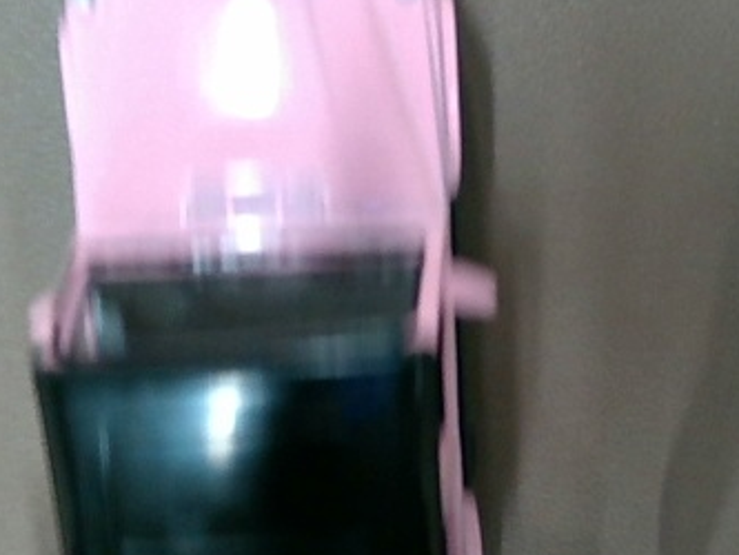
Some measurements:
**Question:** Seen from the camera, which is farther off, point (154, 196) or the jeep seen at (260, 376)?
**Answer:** Point (154, 196)

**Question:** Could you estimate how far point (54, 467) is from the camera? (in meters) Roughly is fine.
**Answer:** About 0.11 meters

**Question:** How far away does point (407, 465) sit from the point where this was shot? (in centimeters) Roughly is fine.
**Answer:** About 10 centimeters

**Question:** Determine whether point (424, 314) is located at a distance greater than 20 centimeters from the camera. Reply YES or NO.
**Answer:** NO

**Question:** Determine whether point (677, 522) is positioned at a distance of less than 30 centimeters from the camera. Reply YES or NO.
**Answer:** YES

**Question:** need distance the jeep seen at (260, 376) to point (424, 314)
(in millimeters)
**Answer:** About 21 millimeters

